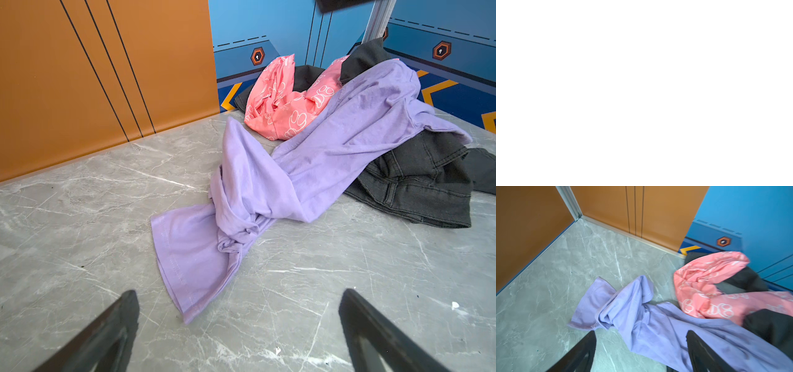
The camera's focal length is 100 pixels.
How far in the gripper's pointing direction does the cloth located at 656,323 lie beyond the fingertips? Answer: The remaining forward travel before the fingers are even with the cloth located at 656,323 is 163 mm.
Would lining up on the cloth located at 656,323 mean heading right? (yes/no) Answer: Yes
